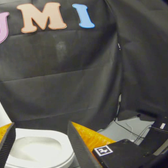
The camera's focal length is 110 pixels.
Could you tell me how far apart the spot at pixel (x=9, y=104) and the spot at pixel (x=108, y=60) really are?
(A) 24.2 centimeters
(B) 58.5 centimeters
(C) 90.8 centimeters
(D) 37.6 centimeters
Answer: (C) 90.8 centimeters
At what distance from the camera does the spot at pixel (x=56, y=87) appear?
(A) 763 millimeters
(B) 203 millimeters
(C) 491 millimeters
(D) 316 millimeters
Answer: (A) 763 millimeters
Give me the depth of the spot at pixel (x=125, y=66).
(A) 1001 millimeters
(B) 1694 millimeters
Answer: (A) 1001 millimeters
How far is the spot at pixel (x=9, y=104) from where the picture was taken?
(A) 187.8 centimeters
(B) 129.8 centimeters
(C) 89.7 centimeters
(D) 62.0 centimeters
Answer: (D) 62.0 centimeters
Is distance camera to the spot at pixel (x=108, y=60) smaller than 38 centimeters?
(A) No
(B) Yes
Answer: (A) No
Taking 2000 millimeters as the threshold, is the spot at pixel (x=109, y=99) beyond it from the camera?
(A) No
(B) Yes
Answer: (A) No
